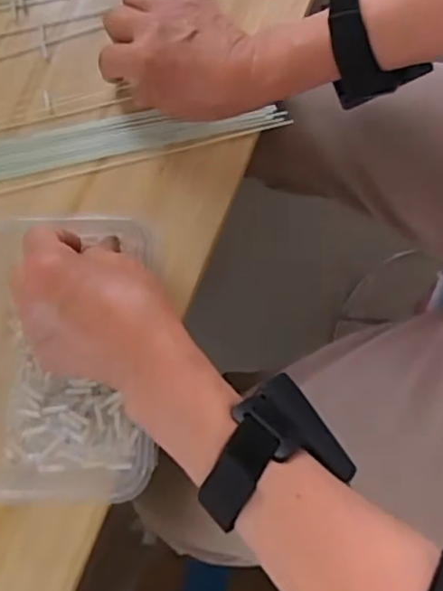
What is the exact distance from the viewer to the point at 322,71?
36.5cm

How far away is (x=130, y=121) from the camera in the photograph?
466mm

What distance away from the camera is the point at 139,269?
14.76 inches

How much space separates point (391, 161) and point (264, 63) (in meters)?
0.169

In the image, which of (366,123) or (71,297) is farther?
(366,123)

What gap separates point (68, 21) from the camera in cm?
47.1

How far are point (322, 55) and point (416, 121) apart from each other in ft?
0.478

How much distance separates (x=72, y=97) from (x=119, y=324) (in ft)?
0.717

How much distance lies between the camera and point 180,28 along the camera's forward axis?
38.2 centimetres

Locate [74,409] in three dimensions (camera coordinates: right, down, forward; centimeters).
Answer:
(-10.0, 7.3, 44.4)

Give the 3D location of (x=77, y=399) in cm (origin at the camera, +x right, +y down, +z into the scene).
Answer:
(-9.8, 6.6, 44.3)

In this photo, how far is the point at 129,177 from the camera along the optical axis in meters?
0.458

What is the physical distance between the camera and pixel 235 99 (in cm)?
38.7

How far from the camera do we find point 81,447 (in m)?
0.445

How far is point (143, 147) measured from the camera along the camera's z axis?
1.534 ft

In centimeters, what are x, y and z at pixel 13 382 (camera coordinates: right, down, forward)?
(-14.2, 5.5, 44.3)

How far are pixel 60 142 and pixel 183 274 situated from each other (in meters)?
0.147

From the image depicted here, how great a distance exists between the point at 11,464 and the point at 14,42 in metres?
0.319

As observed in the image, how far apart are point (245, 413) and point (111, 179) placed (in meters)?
0.222

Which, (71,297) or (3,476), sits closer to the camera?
(71,297)
